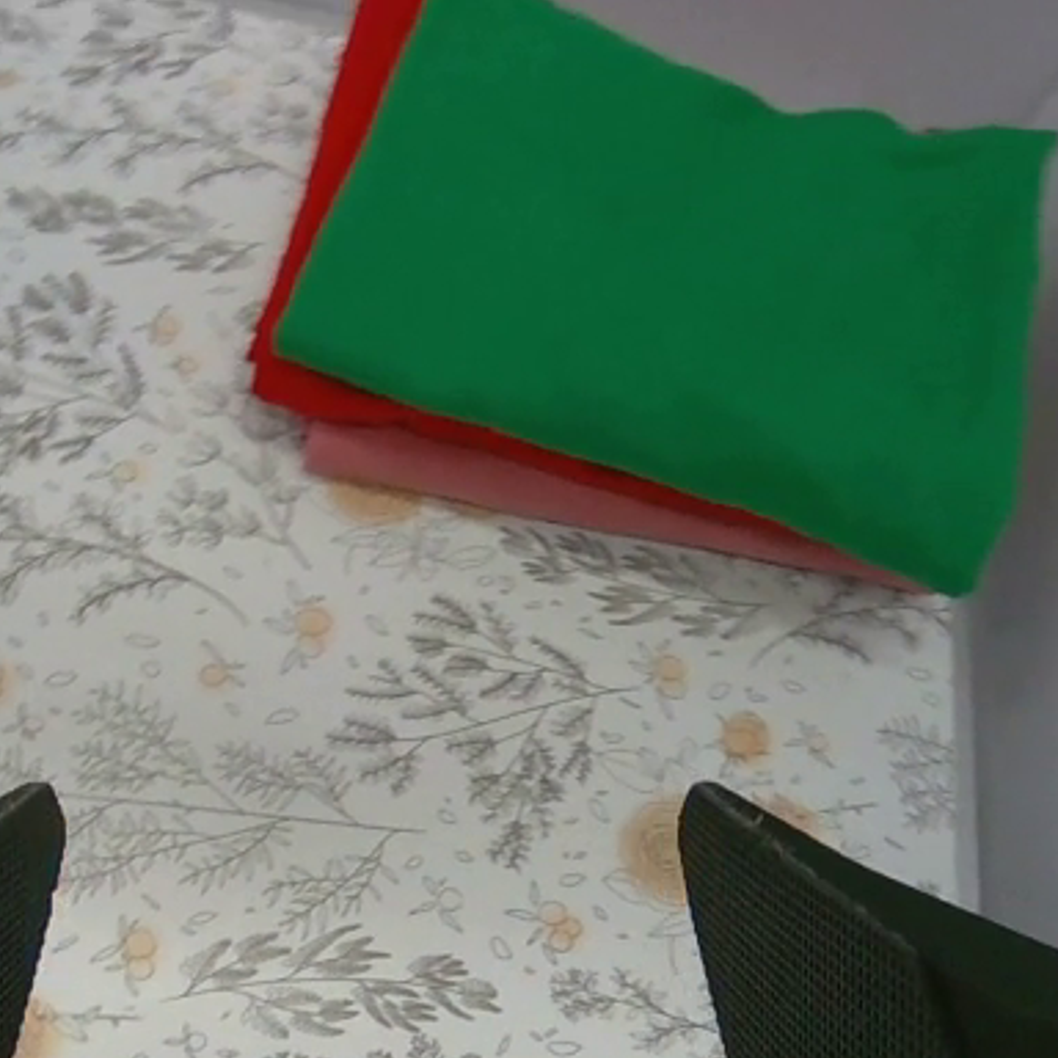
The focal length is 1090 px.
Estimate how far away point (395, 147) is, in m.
0.391
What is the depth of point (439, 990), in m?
0.367
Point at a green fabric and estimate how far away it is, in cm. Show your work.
Pixel: (613, 260)
Edge pixels: (367, 142), (1022, 371)
Apparent span = √((1022 - 367)² + (371 - 142)²) = 694 px
True span ≈ 24.9 cm
Depth = focal length × true span / apparent span = 1090 × 24.9 / 694 = 39.1 cm
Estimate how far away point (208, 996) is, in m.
0.357
